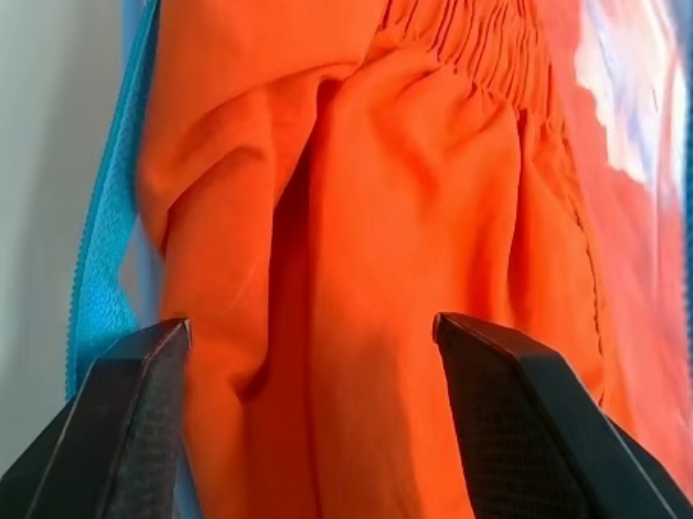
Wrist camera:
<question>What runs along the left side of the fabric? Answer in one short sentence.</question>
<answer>It is a blue woven strap or edging.</answer>
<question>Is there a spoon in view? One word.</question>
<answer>No</answer>
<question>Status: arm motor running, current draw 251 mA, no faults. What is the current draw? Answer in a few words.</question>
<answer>251 mA</answer>
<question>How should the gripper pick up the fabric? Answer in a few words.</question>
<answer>Pinch a fold gently, then lift.</answer>
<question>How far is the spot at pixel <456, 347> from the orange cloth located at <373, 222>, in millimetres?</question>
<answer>35 mm.</answer>
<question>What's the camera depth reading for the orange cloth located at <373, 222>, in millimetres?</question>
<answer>120 mm.</answer>
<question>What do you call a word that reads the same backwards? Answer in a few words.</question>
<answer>A palindrome</answer>
